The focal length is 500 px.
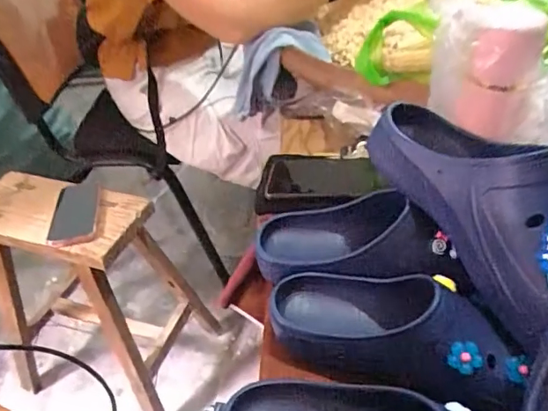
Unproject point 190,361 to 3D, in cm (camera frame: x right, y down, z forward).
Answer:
(-21.1, 39.5, 126.3)

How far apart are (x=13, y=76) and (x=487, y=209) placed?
1.12m

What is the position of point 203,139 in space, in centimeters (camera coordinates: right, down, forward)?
(-16.9, -15.8, 118.2)

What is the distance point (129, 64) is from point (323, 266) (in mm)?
927

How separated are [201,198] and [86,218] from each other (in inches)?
29.91

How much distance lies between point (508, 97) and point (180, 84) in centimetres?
83.4

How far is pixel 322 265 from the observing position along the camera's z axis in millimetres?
510

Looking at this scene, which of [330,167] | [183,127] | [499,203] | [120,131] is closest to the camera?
[499,203]

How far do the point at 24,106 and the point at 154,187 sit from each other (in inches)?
33.11

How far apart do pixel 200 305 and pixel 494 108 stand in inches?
34.43

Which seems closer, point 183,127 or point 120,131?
point 183,127

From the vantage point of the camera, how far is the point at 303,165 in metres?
0.72

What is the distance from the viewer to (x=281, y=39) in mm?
905

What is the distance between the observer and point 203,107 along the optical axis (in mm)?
1147

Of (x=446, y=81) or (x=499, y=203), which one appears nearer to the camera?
(x=499, y=203)

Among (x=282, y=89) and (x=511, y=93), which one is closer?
(x=511, y=93)

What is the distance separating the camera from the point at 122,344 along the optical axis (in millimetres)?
976

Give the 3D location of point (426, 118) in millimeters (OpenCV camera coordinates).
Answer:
(163, -93, 535)

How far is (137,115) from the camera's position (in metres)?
1.24

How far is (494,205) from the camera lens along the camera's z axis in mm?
396

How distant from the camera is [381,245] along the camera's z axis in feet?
1.62

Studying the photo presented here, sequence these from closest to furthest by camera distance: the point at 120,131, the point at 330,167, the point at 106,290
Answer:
the point at 330,167
the point at 106,290
the point at 120,131

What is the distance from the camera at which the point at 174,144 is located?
1217 millimetres
